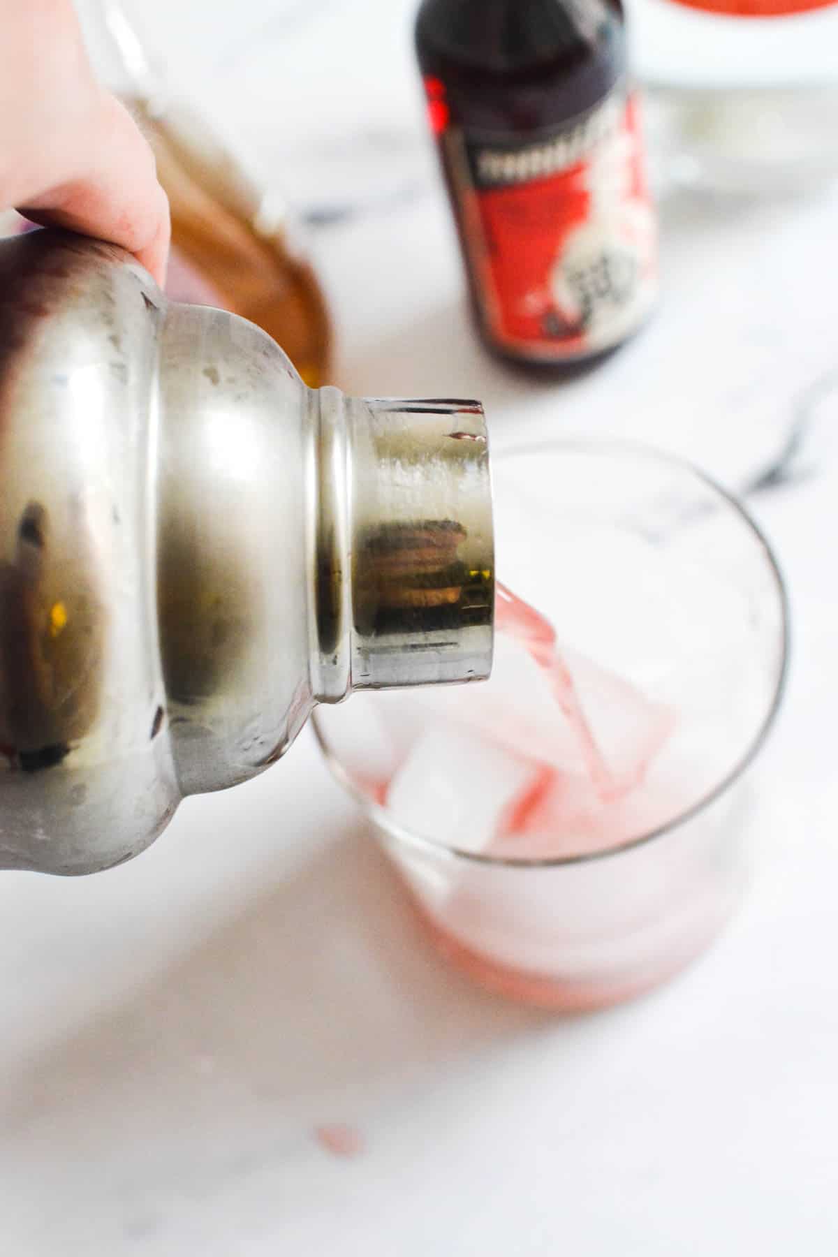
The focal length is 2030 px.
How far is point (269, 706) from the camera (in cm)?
28.4
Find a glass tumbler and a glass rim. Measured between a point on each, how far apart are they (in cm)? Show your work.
Glass tumbler: at (517, 769), depth ≈ 39.1 cm
Glass rim: at (707, 796), depth ≈ 36.5 cm
Gap across the image ≈ 3.3 cm
Depth gap = 39.1 − 36.5 = 2.6 cm
Straight-line distance = √(gap across the image² + depth gap²) = √(3.3² + 2.6²) = 4.2 cm
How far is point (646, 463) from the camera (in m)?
0.409
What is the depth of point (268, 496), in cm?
27.5
